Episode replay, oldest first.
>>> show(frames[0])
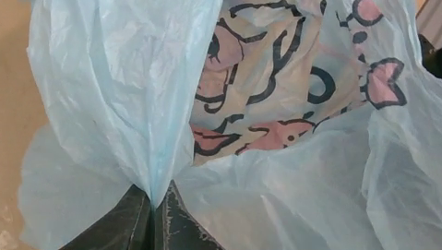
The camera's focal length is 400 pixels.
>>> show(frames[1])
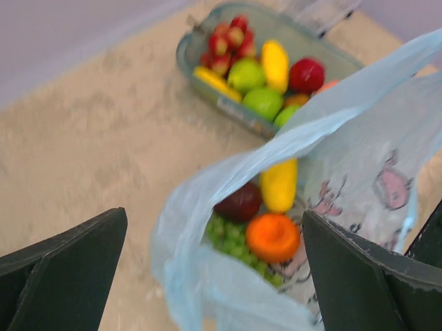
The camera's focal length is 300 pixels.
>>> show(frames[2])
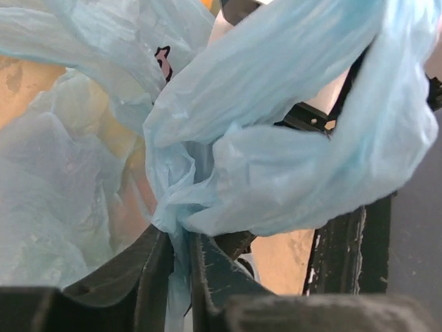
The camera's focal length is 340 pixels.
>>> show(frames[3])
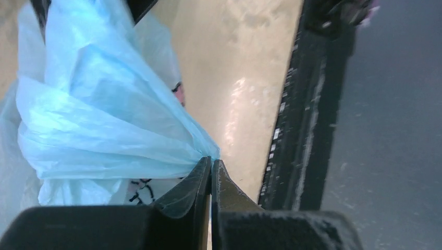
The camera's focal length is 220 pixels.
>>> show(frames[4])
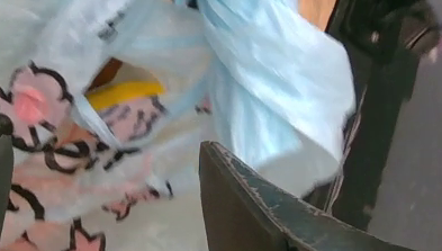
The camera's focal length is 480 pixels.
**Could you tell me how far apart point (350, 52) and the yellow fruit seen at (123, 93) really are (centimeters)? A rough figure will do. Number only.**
35

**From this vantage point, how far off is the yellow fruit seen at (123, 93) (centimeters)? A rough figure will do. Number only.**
24

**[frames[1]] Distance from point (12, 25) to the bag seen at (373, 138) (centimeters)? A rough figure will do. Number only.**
59

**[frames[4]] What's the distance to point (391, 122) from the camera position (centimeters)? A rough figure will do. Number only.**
55

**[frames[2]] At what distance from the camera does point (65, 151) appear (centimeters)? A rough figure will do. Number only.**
29

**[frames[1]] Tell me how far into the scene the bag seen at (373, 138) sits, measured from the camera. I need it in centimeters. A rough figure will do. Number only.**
32

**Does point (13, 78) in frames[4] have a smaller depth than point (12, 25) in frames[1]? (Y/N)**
Y

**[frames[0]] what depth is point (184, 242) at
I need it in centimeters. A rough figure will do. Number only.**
8

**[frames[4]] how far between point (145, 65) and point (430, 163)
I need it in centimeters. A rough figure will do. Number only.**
42

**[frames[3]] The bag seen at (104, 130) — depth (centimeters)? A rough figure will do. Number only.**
10

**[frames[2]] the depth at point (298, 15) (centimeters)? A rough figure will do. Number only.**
10

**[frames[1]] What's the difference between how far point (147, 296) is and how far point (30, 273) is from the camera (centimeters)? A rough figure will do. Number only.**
38

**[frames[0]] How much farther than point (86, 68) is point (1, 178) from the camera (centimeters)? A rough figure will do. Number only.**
18

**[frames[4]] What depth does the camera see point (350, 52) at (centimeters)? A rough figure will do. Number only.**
53

